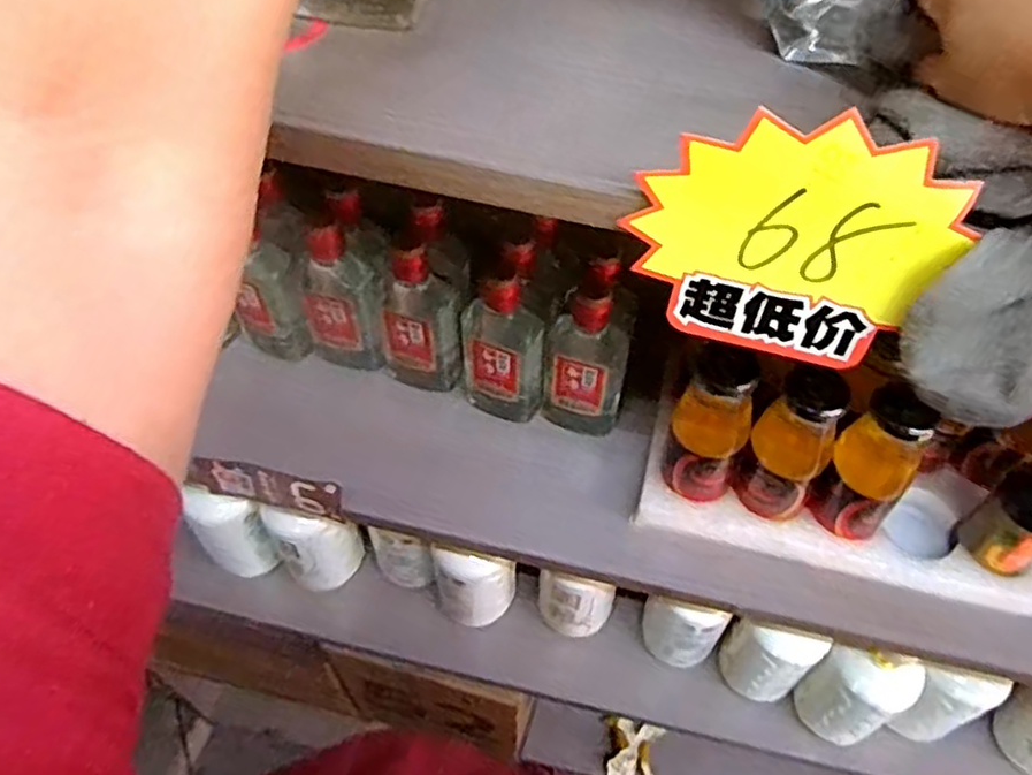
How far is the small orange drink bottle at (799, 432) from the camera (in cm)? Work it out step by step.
Edge pixels: (821, 367), (763, 519)
True span: about 10.7 cm
Span in the image = sqrt((821 - 763)^2 + (519 - 367)^2) = 163 px
Focal length: about 750 px
Depth = focal length * true span / span in the image = 750 * 10.7 / 163 = 49.2 cm
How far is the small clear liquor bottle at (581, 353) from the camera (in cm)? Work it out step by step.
Edge pixels: (607, 293), (589, 435)
True span: about 10.5 cm
Span in the image = sqrt((607 - 589)^2 + (435 - 293)^2) = 143 px
Depth = focal length * true span / span in the image = 750 * 10.5 / 143 = 55.1 cm
